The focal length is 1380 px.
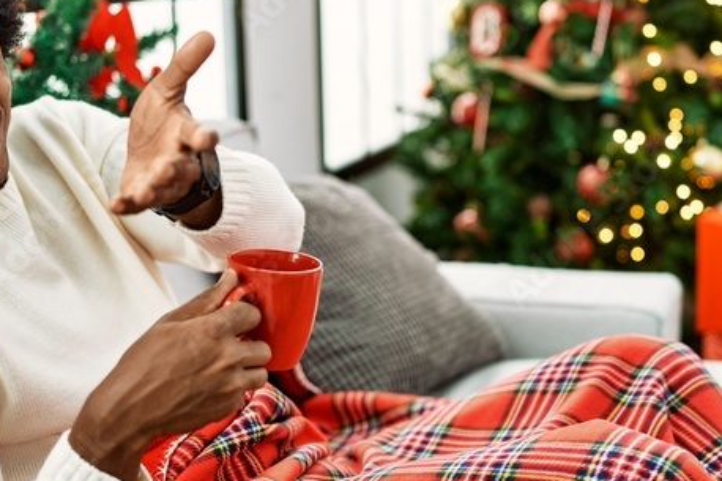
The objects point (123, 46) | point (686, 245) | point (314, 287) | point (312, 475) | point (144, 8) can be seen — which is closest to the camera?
point (314, 287)

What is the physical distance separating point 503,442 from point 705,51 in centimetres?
223

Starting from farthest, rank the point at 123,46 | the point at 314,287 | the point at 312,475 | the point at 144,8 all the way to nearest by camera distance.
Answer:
1. the point at 144,8
2. the point at 123,46
3. the point at 312,475
4. the point at 314,287

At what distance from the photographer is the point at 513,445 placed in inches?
50.5

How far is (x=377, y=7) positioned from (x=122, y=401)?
2.93 m

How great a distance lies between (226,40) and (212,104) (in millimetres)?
165

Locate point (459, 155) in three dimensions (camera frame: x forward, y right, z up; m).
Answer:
(3.60, 0.26, 0.22)

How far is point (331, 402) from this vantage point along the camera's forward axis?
181 cm

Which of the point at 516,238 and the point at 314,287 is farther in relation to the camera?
the point at 516,238

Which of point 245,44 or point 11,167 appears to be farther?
point 245,44

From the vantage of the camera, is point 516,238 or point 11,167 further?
point 516,238

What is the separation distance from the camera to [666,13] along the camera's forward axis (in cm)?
330

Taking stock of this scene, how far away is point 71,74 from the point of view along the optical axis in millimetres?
1950

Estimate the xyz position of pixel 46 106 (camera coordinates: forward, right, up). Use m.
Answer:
(1.65, -0.37, 0.16)

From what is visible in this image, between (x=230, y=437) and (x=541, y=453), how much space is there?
0.37 meters

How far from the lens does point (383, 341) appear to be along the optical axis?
2.05 meters

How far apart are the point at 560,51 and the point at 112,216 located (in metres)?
2.02

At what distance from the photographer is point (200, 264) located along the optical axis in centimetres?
170

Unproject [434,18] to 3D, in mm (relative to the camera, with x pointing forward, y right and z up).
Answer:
(4652, 249, 750)

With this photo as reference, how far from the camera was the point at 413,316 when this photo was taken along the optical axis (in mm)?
2124

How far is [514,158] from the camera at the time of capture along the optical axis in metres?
3.52

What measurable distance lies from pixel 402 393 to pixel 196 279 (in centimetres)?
36

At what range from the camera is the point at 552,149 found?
3.47m
